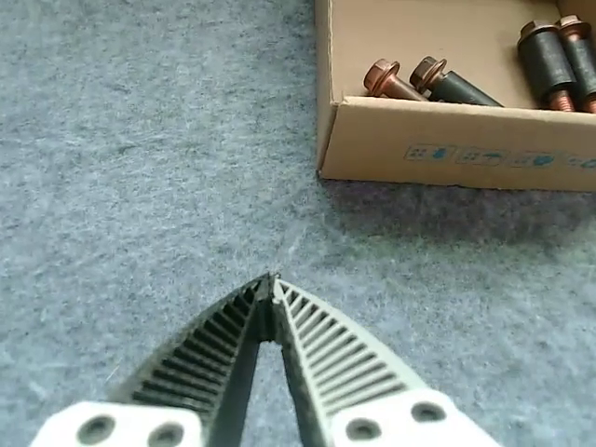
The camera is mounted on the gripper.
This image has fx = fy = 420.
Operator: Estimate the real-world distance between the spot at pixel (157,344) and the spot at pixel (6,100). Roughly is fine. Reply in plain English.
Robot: About 14 cm apart.
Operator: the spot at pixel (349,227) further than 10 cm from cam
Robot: yes
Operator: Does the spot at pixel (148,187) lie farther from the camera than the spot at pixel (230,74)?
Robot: no
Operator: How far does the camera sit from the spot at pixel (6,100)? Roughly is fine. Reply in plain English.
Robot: The spot at pixel (6,100) sits about 20 cm away.
